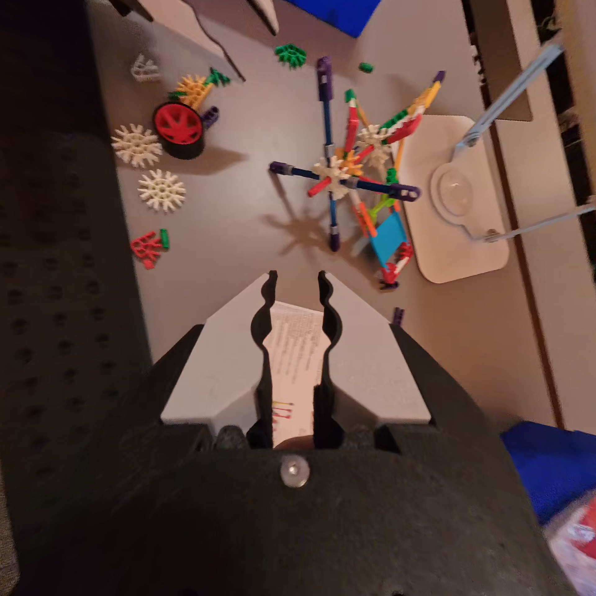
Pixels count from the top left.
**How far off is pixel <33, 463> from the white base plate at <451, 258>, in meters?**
Straight line: 0.455 m.

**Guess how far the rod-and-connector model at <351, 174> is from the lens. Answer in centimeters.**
It's 22.6 cm away.

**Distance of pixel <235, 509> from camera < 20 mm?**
No.

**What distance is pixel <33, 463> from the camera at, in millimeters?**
Depth: 175 mm.

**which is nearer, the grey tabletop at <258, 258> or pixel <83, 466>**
Pixel <83, 466>, it seems.

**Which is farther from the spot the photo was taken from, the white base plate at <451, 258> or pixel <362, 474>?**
The white base plate at <451, 258>, it's more distant.

